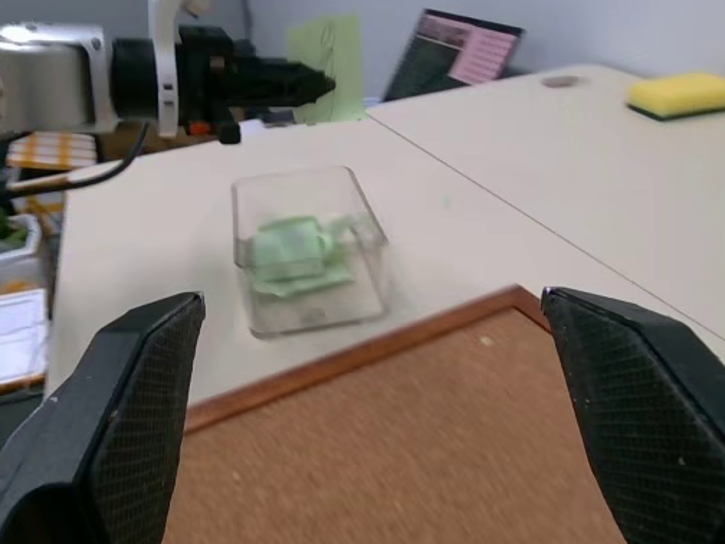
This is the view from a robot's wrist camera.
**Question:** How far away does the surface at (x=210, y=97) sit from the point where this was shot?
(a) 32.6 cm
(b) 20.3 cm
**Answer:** (a)

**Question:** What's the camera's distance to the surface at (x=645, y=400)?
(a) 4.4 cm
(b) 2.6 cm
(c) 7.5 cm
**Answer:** (c)

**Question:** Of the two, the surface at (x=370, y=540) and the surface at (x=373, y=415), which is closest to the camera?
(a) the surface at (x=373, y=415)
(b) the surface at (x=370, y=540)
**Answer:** (b)

